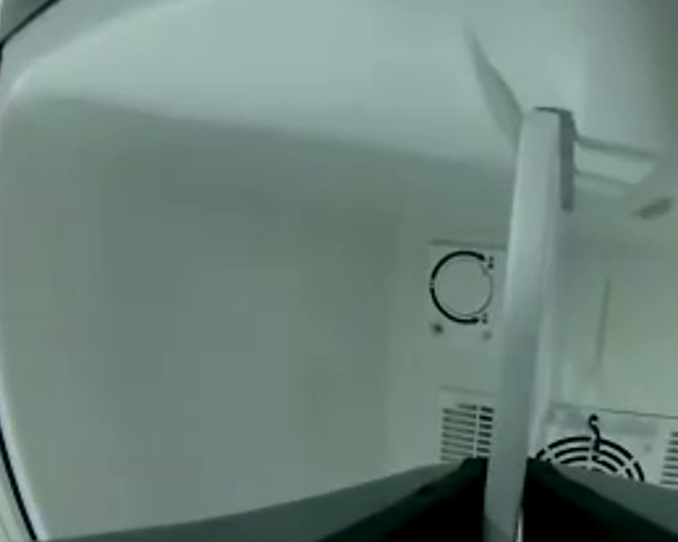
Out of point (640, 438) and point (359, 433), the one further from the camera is point (359, 433).
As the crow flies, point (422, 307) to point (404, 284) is 0.018 meters.
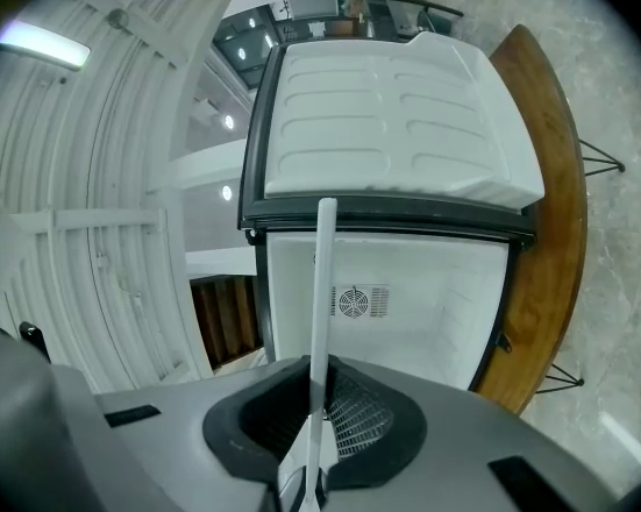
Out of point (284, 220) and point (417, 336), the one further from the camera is point (417, 336).
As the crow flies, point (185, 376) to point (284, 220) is 2.179 meters.
